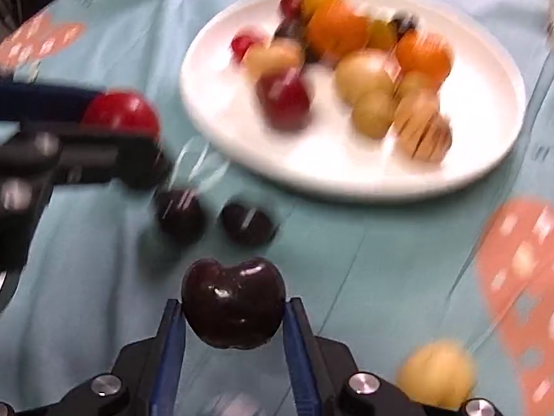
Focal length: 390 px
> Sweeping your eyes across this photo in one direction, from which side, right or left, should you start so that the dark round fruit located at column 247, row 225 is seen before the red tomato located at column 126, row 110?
Right.
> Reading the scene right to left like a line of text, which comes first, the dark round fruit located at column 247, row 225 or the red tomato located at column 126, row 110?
The dark round fruit.
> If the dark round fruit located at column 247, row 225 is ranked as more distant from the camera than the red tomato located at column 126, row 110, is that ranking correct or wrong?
Correct.
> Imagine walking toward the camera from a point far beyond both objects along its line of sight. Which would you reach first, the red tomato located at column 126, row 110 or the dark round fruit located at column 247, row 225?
The dark round fruit.
